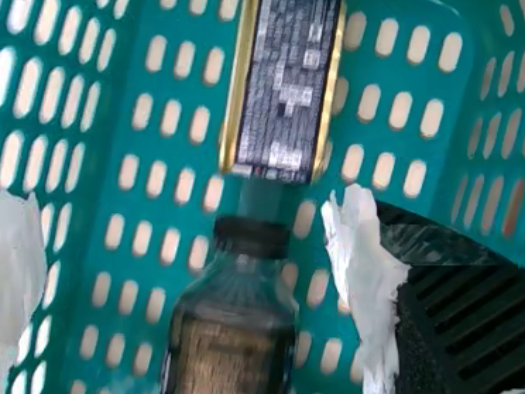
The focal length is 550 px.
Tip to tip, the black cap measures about 3.8 cm.
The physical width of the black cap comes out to 1.8 cm.
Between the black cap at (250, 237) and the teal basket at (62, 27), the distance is 13.6 cm.
